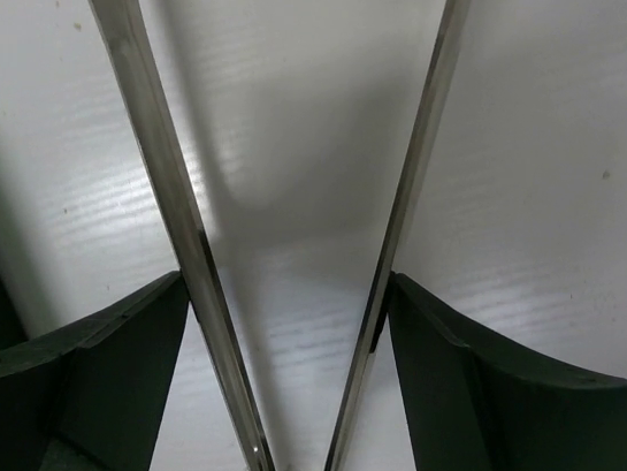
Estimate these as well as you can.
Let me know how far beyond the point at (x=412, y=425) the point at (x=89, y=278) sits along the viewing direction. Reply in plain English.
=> The point at (x=89, y=278) is farther from the camera than the point at (x=412, y=425) by 43 mm.
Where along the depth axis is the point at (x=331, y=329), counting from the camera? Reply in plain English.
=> The distance from the camera to the point at (x=331, y=329) is 159 mm.
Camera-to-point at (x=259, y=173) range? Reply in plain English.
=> The point at (x=259, y=173) lies at roughly 144 mm from the camera.
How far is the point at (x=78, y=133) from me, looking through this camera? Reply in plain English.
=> The estimated depth of the point at (x=78, y=133) from the camera is 145 mm.
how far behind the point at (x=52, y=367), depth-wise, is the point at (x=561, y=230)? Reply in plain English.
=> Compared with the point at (x=52, y=367), the point at (x=561, y=230) is farther from the lens by 67 mm.
